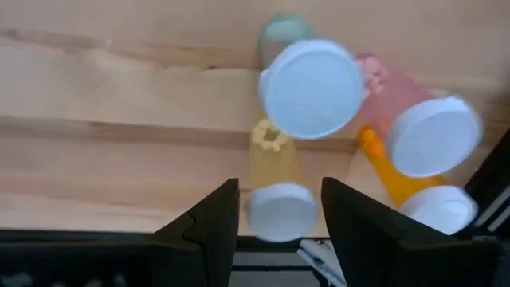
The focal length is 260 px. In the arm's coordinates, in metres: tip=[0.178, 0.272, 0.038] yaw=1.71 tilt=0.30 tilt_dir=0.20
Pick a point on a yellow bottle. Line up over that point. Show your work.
Yellow bottle: pixel (272, 169)
Spot straight below the gripper: (285, 187)
Error right in the picture ~ -0.006 m
Error up in the picture ~ 0.010 m
Picture right, in the arm's axes = (cos(yaw), sin(yaw)) = (cos(1.71), sin(1.71)) = (-0.139, 0.990)
Picture up, in the arm's axes = (-sin(yaw), cos(yaw)) = (-0.990, -0.139)
Move = error right * picture right + error up * picture up = -0.006 * (-0.139, 0.990) + 0.010 * (-0.990, -0.139) = (-0.009, -0.007) m
Target = tip + move = (0.178, 0.272) + (-0.009, -0.007) = (0.169, 0.265) m
Length of the move = sqrt((-0.009)**2 + (-0.007)**2) = 0.011 m
Lined up before the move (within 0.02 m)? 0.011 < 0.02, so yes
